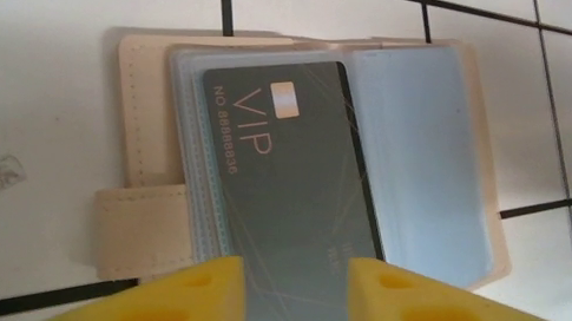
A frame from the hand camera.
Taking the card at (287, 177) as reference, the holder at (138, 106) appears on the left side in the photo.
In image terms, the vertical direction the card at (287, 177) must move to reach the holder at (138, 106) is up.
